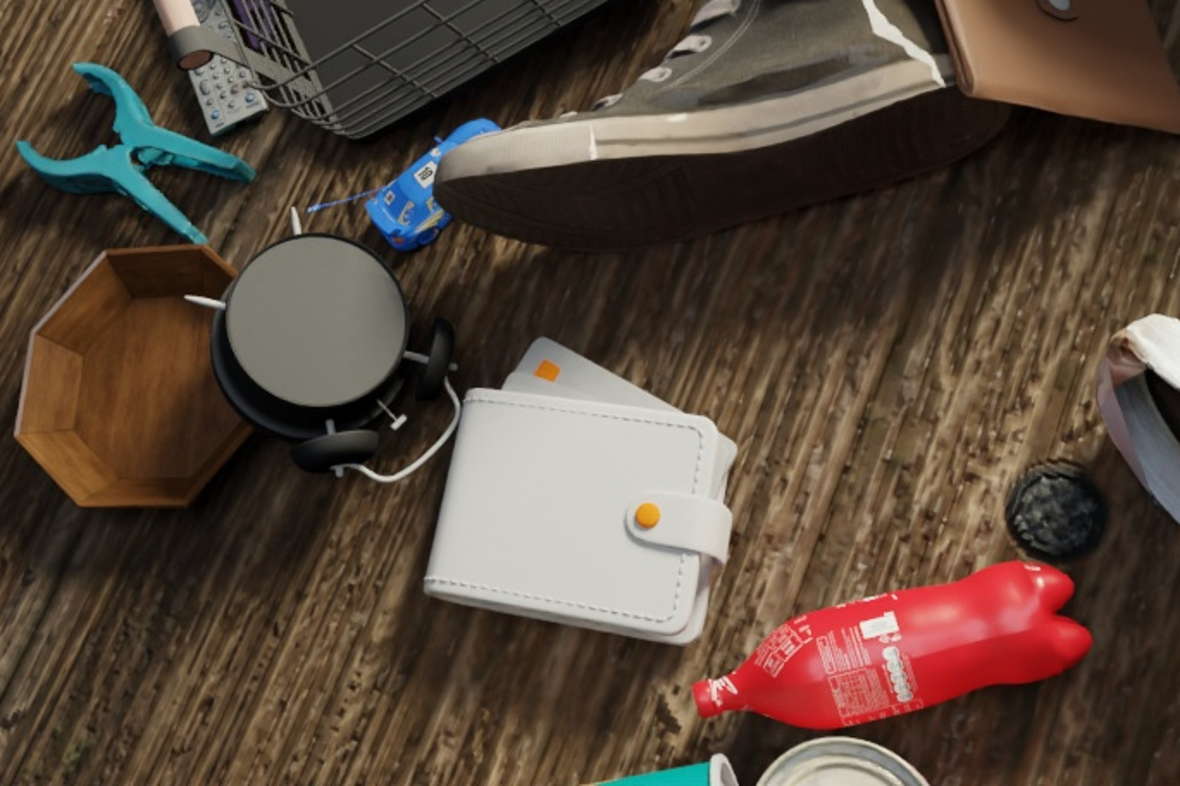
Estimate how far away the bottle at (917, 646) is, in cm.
58.1
